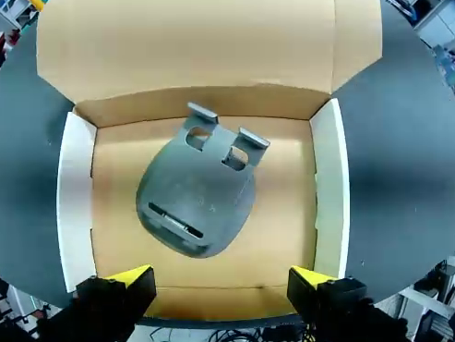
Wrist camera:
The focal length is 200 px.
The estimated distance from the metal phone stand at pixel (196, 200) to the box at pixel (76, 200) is 0.102 m.
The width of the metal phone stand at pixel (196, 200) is 0.076 m.
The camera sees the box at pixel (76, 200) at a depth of 0.126 m.
